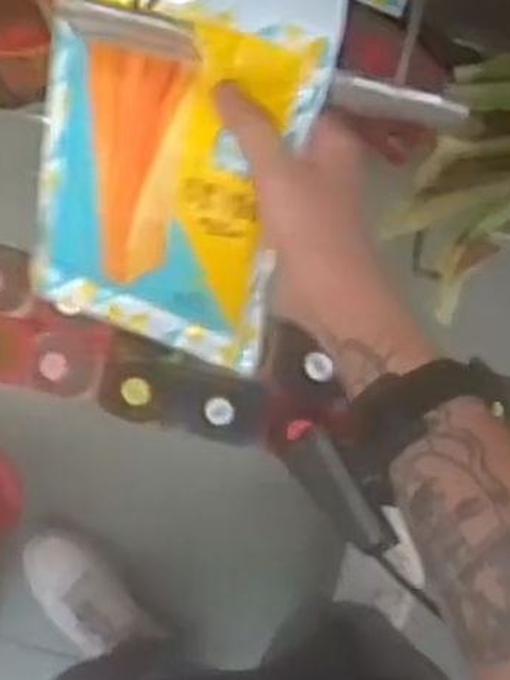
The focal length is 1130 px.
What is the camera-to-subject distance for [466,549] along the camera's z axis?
47.3 cm

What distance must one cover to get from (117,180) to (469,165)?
14.91 inches

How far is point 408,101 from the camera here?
0.503 meters

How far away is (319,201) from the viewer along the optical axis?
572 millimetres

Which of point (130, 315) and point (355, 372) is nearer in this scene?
point (355, 372)

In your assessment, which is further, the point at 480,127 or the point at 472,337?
the point at 472,337

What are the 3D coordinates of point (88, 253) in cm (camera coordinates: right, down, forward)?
(-9.8, -5.0, 66.8)

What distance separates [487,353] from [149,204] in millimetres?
839

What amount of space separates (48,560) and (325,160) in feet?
3.121

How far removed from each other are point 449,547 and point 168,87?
27.9 cm

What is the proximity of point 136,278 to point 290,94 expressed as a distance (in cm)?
13.9

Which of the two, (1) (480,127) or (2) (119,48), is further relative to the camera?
(1) (480,127)

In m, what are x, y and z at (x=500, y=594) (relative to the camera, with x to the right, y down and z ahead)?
(0.100, 0.104, 0.457)

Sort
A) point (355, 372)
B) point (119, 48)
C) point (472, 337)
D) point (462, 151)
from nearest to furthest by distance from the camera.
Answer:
point (355, 372)
point (119, 48)
point (462, 151)
point (472, 337)

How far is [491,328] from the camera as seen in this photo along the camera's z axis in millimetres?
1374

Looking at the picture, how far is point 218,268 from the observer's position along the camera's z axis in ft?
2.086

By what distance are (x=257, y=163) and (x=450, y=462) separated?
0.604 ft

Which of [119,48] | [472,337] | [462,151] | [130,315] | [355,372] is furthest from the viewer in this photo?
[472,337]

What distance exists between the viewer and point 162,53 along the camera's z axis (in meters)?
0.592

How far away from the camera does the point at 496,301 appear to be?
1.366 m

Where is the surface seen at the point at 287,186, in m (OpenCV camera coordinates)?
(0.016, -0.076, 0.572)

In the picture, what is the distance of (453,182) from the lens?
94.4 centimetres

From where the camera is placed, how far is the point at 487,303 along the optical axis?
54.02 inches
